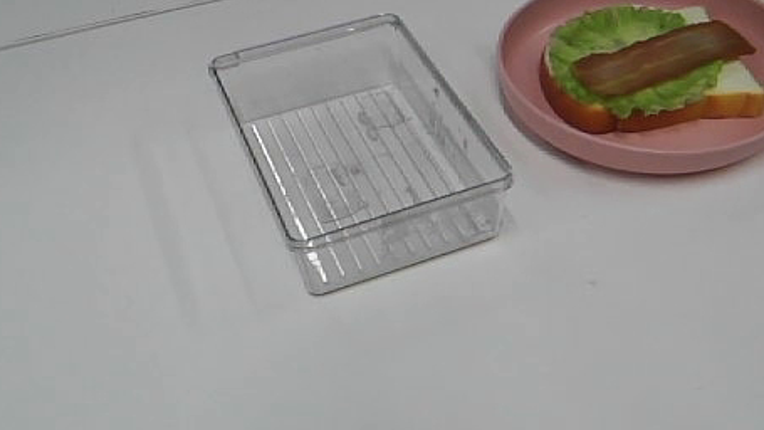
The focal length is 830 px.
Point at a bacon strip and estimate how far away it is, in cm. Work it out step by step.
Location: (664, 57)
Endpoints: (582, 82), (739, 34)
Span in pixels = √((739 - 582)² + (82 - 34)²) = 164 px
Actual span ≈ 11.8 cm
Depth = focal length · actual span / span in pixels = 830 · 11.8 / 164 = 59.7 cm
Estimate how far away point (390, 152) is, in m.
0.555
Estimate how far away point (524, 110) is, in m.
0.542
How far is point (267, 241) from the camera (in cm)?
50.3
